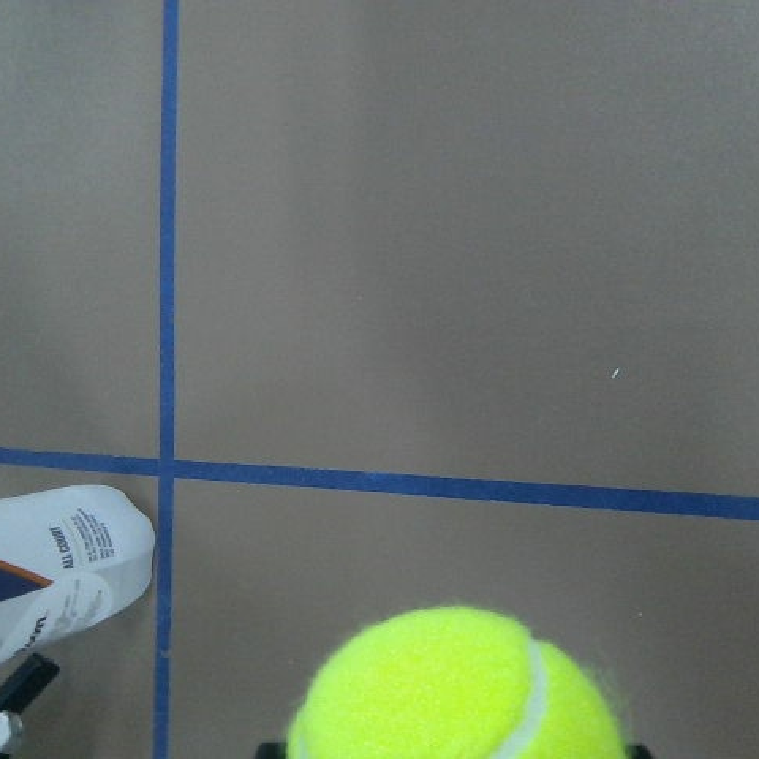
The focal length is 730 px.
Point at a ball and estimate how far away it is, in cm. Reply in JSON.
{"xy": [449, 680], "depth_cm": 13.2}
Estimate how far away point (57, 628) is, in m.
0.336
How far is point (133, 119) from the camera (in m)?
0.422
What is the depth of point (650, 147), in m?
0.327
